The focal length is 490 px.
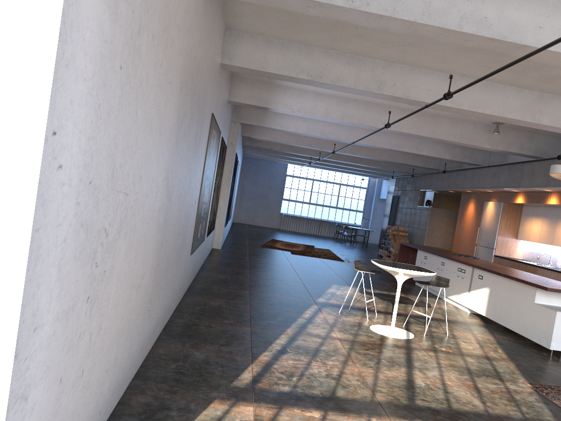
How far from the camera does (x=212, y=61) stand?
614 centimetres

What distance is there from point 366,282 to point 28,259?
10.1 m

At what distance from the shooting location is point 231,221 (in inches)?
858

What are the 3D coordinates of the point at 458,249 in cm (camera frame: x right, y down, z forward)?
(481, 87, 1486)

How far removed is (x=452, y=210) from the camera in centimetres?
1657

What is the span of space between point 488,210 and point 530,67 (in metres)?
7.01

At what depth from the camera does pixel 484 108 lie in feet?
25.4

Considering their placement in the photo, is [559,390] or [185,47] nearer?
[185,47]

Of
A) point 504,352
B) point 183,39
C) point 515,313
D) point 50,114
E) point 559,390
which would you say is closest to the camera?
point 50,114

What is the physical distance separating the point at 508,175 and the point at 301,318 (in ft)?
24.5

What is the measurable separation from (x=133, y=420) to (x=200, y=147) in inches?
148

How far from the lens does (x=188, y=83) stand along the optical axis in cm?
443

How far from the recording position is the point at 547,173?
401 inches

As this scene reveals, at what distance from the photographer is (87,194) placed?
208cm

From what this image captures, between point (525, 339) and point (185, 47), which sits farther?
point (525, 339)

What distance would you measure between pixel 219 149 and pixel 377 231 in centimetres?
1790

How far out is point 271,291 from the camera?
8380 mm

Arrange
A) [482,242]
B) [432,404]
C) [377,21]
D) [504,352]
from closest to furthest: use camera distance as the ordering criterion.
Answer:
1. [432,404]
2. [377,21]
3. [504,352]
4. [482,242]

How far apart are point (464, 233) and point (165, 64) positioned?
506 inches

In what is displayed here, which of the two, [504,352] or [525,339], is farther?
[525,339]

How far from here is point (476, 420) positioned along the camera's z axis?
13.6 ft

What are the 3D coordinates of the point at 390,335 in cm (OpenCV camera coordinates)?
(122, 156, 663)

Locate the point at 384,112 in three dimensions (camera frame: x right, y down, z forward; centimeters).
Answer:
(181, -235, 1051)
